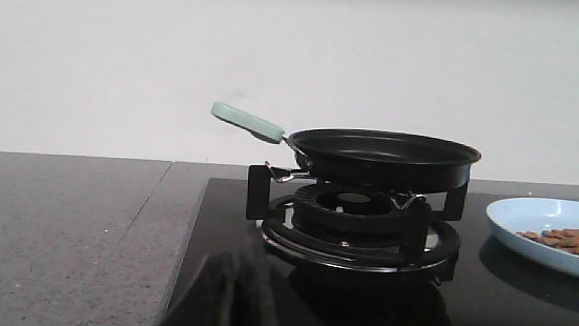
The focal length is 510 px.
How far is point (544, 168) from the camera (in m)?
0.747
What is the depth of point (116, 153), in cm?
75.3
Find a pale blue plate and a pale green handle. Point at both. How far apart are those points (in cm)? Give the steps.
Pale blue plate: pixel (510, 215), depth: about 49.7 cm
Pale green handle: pixel (262, 128), depth: about 40.8 cm
Difference in the image plane: about 25.2 cm
Depth difference = 49.7 - 40.8 = 8.9 cm
Total distance = sqrt(difference in the image plane^2 + depth difference^2) = sqrt(25.2^2 + 8.9^2) = 26.7 cm
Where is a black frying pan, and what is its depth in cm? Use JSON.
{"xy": [325, 159], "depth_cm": 40.2}
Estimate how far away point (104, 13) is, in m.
0.700
